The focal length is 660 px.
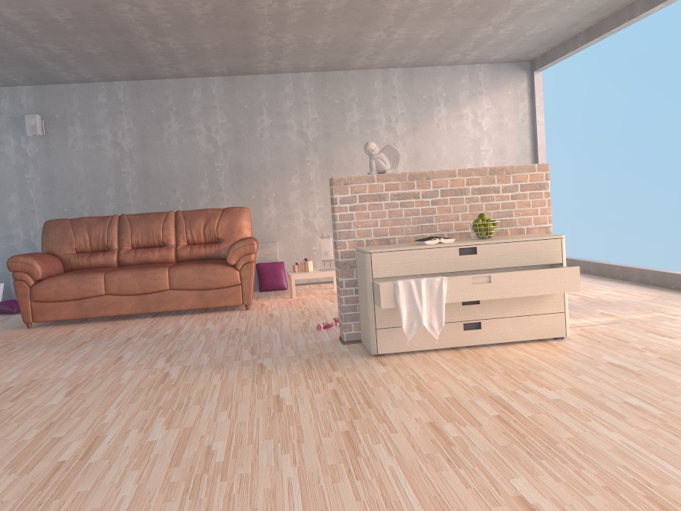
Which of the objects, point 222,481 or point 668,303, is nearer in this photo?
point 222,481

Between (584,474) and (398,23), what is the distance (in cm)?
475

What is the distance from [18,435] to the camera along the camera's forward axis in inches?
109

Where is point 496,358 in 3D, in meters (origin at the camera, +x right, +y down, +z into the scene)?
(0.83, 0.55, 3.56)

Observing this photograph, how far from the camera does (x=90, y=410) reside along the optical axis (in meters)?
3.08

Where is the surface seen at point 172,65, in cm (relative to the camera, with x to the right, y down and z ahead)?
(-175, -198, 686)

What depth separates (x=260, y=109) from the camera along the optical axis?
25.1ft

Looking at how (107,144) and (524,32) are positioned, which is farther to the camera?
(107,144)

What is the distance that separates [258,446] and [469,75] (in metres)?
6.42

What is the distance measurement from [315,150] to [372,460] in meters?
5.85

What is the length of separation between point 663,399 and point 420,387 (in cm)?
101

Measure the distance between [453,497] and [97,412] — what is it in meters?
1.83

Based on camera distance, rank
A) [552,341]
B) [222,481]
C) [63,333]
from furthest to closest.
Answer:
[63,333] → [552,341] → [222,481]

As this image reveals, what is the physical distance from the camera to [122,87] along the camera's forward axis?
7.45 metres

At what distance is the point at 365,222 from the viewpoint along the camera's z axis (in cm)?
417

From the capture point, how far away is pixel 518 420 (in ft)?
8.30

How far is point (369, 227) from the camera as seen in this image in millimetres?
4172

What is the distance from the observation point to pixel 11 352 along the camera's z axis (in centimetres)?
470

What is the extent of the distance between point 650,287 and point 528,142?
2.85 m

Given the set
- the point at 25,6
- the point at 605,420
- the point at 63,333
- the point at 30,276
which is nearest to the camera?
the point at 605,420

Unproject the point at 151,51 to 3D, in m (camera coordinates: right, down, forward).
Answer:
(-1.78, -1.93, 6.23)

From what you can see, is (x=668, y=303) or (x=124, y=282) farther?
(x=124, y=282)

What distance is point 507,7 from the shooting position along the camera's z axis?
222 inches
